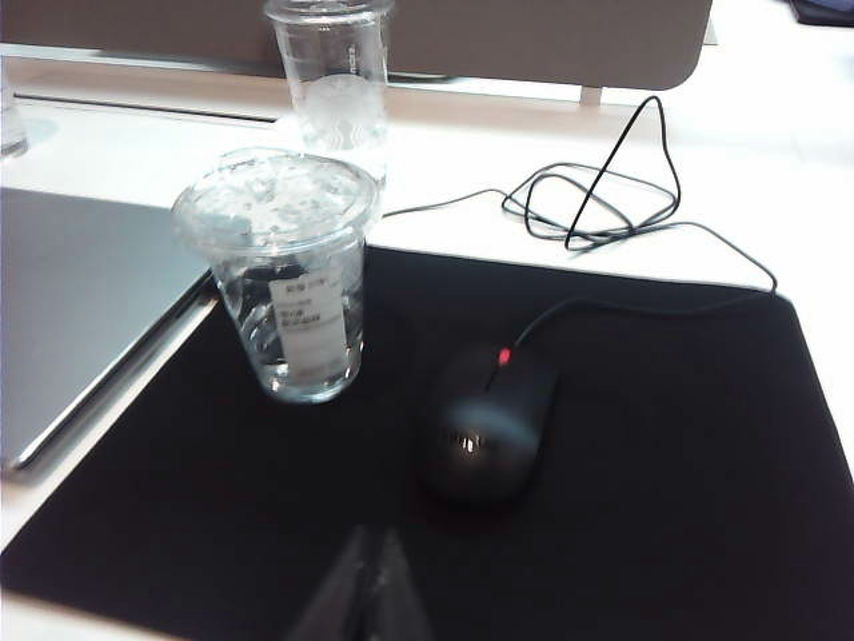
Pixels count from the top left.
Query: Sideways, where's the cup @ (276,219) compared to the fingertips (millimetres)? Count right as positive.
Result: -65
Query: Tool tip moves 500 mm along its heading. Still short of the cup @ (276,219) afterwards?
Result: nope
